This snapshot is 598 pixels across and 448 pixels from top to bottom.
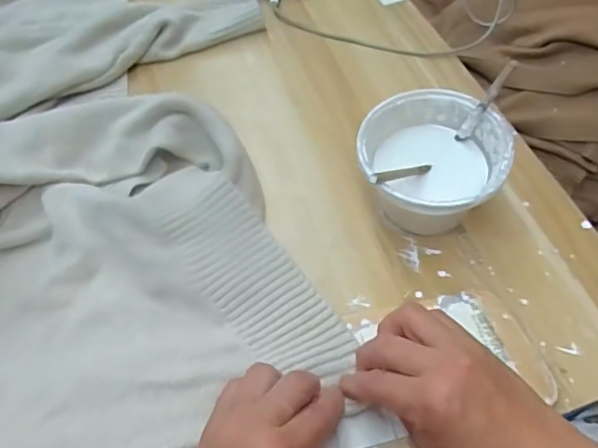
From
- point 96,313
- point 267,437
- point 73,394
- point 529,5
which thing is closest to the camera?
point 267,437

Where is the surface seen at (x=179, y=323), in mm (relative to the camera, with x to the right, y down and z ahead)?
(-92, 76, 414)

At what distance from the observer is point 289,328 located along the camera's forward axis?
1.314ft

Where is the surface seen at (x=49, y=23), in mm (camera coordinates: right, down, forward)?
(-277, -223, 586)

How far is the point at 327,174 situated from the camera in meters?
0.495

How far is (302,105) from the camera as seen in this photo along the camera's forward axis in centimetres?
55.5

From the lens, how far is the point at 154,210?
1.414ft

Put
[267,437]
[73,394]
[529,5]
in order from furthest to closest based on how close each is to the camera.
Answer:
1. [529,5]
2. [73,394]
3. [267,437]

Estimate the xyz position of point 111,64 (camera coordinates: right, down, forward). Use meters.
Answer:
(-0.203, -0.173, 0.571)

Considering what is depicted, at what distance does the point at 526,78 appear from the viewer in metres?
0.854

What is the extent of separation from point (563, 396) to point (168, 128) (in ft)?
1.260

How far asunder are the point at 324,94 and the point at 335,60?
1.97 inches

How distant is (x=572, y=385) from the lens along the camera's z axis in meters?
0.367

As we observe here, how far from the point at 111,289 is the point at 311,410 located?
206mm

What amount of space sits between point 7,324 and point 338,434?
0.902 feet

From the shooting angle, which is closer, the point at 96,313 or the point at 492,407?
the point at 492,407

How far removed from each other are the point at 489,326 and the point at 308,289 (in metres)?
0.136

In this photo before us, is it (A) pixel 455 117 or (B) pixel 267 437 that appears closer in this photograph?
(B) pixel 267 437

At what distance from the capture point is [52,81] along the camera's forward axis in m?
0.548

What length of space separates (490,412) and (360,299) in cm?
14.1

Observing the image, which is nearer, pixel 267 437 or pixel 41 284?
pixel 267 437

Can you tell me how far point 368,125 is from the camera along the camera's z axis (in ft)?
1.366

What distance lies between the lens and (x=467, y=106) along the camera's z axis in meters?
0.422
